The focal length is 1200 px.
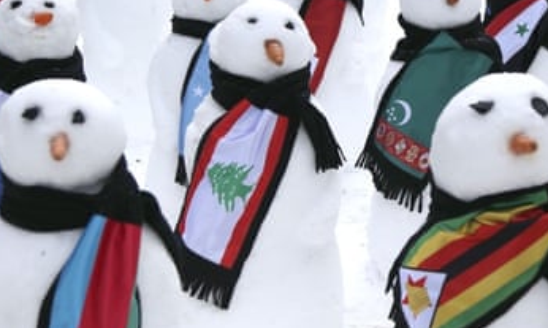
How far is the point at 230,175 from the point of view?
519 centimetres

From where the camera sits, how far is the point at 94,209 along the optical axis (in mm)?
3930

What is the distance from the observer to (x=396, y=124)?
247 inches

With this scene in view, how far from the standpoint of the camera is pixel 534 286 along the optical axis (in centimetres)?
387

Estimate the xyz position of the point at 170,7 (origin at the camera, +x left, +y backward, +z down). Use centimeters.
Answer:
(74, -861, -111)

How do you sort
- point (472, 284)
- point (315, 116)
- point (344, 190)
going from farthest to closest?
point (344, 190) > point (315, 116) > point (472, 284)

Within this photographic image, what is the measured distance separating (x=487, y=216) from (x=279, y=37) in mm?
1660

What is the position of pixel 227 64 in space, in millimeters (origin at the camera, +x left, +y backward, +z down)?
(205, -5319, -440)

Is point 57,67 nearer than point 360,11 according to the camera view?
Yes

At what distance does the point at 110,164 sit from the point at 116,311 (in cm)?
48

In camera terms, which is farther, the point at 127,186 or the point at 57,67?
the point at 57,67

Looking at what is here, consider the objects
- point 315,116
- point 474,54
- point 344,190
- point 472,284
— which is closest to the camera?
point 472,284

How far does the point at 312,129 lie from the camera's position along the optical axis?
16.9 ft

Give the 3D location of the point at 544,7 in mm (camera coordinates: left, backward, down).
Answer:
(-1578, -6950, -918)

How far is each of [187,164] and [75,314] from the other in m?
1.92

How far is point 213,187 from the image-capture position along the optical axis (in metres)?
5.26

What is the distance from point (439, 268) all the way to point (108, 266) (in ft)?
3.54

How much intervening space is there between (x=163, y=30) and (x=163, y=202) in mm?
2215

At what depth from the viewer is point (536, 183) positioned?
12.8 feet

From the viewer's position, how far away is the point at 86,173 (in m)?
3.93

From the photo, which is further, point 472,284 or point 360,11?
point 360,11

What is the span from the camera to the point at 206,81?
6385 millimetres

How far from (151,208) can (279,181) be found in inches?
48.8
